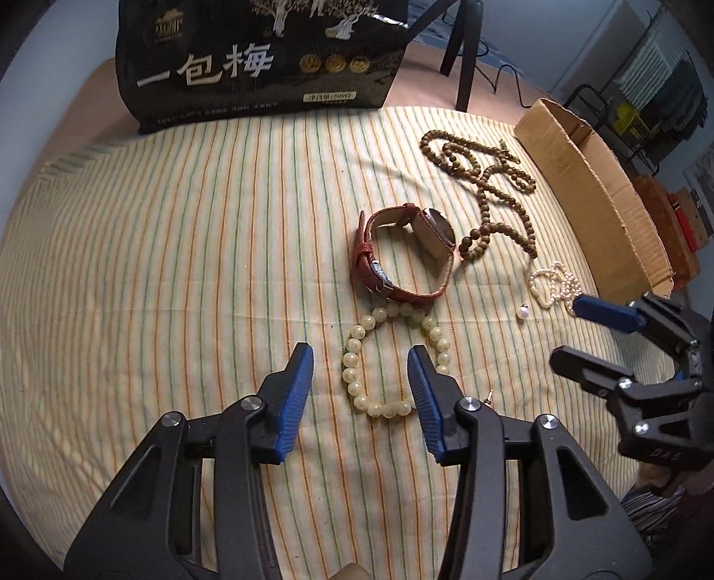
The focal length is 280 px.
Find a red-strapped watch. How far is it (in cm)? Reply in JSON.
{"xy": [432, 230], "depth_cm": 15.3}
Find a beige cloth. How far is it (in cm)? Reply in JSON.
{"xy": [167, 267], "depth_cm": 13.0}
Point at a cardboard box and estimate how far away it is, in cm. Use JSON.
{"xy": [563, 151], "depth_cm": 19.7}
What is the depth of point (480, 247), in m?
0.18
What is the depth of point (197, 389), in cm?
11.3
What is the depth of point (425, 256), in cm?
16.8
